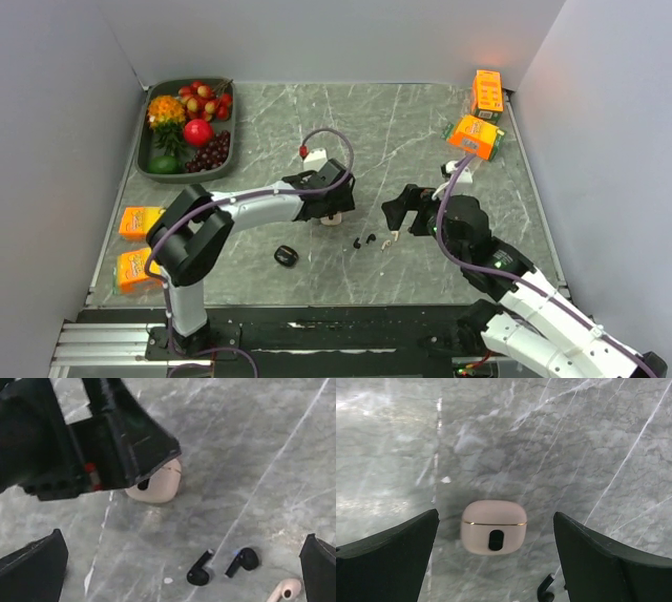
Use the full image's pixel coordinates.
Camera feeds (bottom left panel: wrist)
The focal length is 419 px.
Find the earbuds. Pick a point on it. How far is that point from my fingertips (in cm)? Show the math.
Where the fingertips would meet: at (182, 546), depth ≈ 14.9 cm
Earbuds: at (240, 559), depth ≈ 32.9 cm
Forward = object depth − fingertip depth = 32.9 − 14.9 = 18.0 cm
Right of the fingertips ≈ 4.0 cm
Down from the fingertips ≈ 3.2 cm
Distance = √(forward² + right² + down²) = √(18.0² + 4.0² + 3.2²) = 18.7 cm
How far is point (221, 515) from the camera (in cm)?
35.8
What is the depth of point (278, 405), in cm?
36.2
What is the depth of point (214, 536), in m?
0.355
